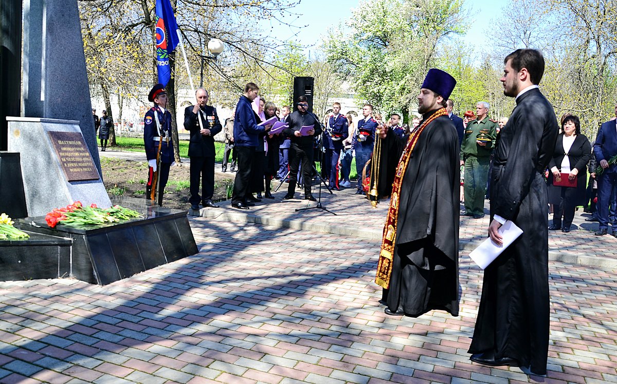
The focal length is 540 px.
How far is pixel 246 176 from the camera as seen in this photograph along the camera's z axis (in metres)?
10.6

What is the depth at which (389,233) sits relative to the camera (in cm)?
536

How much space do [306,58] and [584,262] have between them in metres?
41.7

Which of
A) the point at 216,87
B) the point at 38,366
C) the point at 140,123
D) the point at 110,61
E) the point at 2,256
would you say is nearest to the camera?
the point at 38,366

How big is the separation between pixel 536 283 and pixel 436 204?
4.18 ft

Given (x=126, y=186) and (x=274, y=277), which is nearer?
(x=274, y=277)

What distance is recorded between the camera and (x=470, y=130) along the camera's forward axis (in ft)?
36.5

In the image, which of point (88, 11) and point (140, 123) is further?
point (140, 123)

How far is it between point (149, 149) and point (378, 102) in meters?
42.5

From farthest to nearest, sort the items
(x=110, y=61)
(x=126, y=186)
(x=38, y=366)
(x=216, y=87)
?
(x=216, y=87) > (x=110, y=61) > (x=126, y=186) > (x=38, y=366)

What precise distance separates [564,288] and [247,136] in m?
6.43

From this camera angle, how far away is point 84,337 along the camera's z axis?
14.3 feet

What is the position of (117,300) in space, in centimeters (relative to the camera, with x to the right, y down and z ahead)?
(-186, 106, 529)

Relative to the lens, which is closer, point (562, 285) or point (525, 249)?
point (525, 249)

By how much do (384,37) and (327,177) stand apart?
122ft

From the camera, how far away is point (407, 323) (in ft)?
16.6

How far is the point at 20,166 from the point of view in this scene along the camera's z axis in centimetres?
702

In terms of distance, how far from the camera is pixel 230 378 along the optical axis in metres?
3.72

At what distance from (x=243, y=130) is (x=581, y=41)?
692 inches

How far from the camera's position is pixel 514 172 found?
3.77 metres

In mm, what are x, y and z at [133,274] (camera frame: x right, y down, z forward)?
(-1969, 934, 6094)

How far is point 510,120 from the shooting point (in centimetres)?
390

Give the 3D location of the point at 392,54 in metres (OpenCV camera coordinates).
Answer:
(7.44, -12.25, 48.28)
